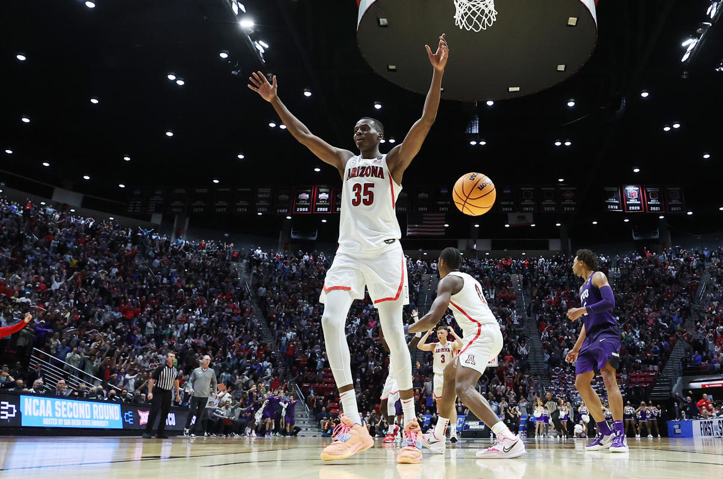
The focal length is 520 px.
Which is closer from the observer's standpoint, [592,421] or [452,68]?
[452,68]

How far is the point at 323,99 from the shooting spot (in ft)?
53.5

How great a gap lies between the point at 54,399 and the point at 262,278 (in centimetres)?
1481

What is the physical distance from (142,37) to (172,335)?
30.1 ft

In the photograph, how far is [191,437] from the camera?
973cm

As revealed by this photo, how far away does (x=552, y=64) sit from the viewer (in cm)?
799

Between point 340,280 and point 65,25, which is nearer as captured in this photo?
point 340,280

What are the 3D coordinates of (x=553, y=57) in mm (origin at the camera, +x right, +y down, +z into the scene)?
(2898, -2748, 7863)

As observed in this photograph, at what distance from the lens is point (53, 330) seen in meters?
12.6

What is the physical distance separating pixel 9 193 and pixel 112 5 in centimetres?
1343

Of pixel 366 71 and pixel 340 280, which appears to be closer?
pixel 340 280

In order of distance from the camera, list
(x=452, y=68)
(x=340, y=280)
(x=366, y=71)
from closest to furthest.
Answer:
(x=340, y=280) → (x=452, y=68) → (x=366, y=71)

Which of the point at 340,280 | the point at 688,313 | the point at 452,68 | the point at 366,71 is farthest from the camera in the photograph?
the point at 688,313

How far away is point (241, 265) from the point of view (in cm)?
2483

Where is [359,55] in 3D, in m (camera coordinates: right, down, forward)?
(-0.06, -5.06, 14.30)

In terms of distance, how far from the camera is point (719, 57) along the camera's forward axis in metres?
14.4

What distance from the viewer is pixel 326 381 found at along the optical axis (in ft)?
58.7

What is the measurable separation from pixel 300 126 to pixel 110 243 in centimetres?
1863

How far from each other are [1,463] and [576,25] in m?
7.37

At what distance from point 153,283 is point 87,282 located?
2.81 meters

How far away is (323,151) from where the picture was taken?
3.65 m

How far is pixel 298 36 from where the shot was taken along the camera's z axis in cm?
1333

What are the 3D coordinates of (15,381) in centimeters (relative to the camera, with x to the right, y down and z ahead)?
(-571, 235, 861)
